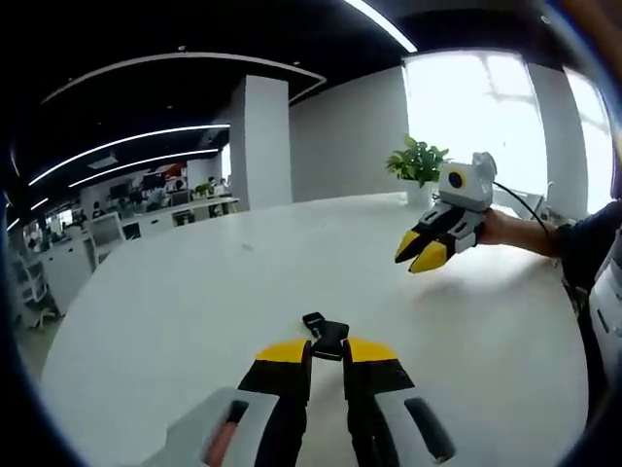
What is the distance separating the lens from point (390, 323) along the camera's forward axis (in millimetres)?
183

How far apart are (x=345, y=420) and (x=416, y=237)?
0.22 meters

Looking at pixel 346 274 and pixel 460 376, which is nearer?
pixel 460 376

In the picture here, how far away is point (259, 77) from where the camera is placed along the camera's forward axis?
88.15 inches

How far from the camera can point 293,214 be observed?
2.324 ft

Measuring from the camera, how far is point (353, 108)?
9.016ft

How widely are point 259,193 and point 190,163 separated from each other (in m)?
3.39

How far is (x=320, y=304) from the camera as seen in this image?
217mm

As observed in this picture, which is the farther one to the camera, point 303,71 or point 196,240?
point 303,71

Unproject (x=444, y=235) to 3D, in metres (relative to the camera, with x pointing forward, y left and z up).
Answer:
(0.222, -0.154, 0.012)

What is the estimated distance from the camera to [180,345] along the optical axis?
0.460 ft

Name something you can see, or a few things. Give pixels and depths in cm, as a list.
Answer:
- buckle [327, 336]: 12.7 cm

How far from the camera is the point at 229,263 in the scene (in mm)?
315

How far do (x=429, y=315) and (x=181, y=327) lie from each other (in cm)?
25.8

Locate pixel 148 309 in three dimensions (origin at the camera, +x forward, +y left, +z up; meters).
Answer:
(0.178, 0.211, -0.079)

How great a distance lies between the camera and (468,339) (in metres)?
0.14

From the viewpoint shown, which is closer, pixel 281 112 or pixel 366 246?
pixel 366 246

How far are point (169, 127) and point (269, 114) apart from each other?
275.4 centimetres
